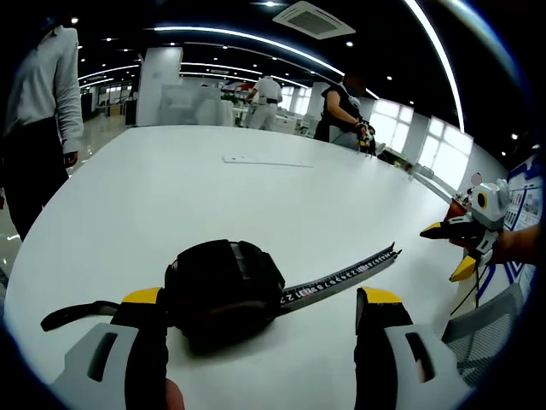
### Find which of the spot at pixel 331,225 and the spot at pixel 139,101 lies farther from the camera. Answer in a sentence.
I'd go with the spot at pixel 139,101.

### Tell me the distance from the viewpoint to the spot at pixel 332,291. Round it. Tell me briefly.
Roughly 7 inches.

### What distance separates the spot at pixel 255,354 from the camera? Round it. Answer in a sentence.
The depth is 5 inches.

### Guess how far the spot at pixel 328,109 is from the lens. Round it. Answer in a sentence.
Its depth is about 50 inches.

### If I'm looking through this camera, how far away is the spot at pixel 212,206? Round it. Answer in a sentence.
I'd say 11 inches.

### what depth is the spot at pixel 305,61 at
Round it. Tell me briefly.
153 inches.

